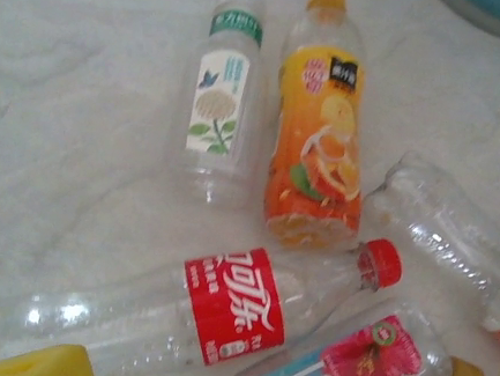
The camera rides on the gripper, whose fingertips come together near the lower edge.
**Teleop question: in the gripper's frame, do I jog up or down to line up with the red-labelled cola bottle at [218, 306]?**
down

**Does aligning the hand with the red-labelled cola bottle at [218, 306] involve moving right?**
No

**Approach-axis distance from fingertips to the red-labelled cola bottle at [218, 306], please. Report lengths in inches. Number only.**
4.7

